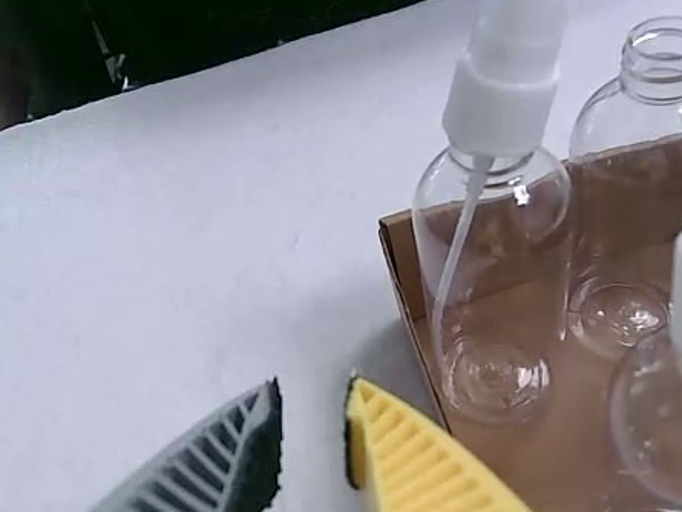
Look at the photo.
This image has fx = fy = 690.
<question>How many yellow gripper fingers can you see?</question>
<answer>Just one.</answer>
<question>Please estimate how far the capped bottles @ (492, 241) lies from point (546, 374). (Unit: m)</question>
<answer>0.086 m</answer>
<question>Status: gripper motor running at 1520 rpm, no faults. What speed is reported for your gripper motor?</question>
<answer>The gripper motor is reported to be running at 1520 rpm.</answer>
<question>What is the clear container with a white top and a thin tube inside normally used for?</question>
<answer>It is normally used for holding a liquid and spraying or dispensing it.</answer>
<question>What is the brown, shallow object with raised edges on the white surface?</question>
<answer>It is an open cardboard box or tray.</answer>
<question>which of the capped bottles @ (492, 241) and point (570, 468) does the camera see from farther away</question>
<answer>Point (570, 468)</answer>
<question>I'm trying to figure out how much farther back point (144, 74) is than point (123, 226). Any idea (m)?</question>
<answer>0.280 m</answer>
